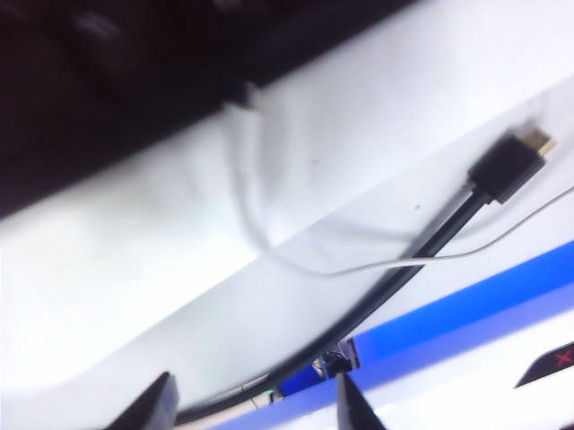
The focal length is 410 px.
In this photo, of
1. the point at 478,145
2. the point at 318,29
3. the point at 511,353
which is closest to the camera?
the point at 318,29

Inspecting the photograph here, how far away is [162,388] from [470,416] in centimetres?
31.2

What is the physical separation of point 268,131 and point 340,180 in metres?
0.03

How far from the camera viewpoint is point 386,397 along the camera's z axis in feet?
0.94

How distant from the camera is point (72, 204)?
0.13m

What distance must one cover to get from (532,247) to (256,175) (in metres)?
0.19

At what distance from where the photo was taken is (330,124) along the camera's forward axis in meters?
0.13

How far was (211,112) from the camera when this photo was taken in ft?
0.39

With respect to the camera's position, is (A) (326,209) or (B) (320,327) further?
(B) (320,327)

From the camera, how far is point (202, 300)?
0.21 meters

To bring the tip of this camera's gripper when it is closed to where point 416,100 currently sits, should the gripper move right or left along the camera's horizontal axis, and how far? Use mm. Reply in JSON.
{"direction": "right", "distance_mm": 48}

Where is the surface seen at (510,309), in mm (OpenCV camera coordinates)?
(149, 64, 282)

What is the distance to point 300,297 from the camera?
227 millimetres

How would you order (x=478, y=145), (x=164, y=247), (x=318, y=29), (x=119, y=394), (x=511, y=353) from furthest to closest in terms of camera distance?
(x=511, y=353), (x=119, y=394), (x=478, y=145), (x=164, y=247), (x=318, y=29)

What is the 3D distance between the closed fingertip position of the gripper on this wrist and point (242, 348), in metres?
0.15

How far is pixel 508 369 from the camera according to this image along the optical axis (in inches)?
11.64

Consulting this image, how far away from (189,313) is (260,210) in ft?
0.33

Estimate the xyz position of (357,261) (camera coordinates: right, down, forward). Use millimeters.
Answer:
(34, 25, 222)

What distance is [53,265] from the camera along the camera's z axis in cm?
13.9

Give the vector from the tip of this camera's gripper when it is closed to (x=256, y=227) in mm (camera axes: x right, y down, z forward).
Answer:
(-5, -34, 50)

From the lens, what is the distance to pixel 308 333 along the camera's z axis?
244 mm

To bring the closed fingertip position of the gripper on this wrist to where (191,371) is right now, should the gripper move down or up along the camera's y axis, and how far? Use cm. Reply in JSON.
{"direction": "down", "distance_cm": 5.3}

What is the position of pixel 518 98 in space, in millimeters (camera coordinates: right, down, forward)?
(74, -39, 136)

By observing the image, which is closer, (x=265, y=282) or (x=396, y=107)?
(x=396, y=107)

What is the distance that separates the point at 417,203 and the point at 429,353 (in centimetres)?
13.1

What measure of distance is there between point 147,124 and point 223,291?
11.4 cm

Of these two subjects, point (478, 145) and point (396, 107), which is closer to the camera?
point (396, 107)
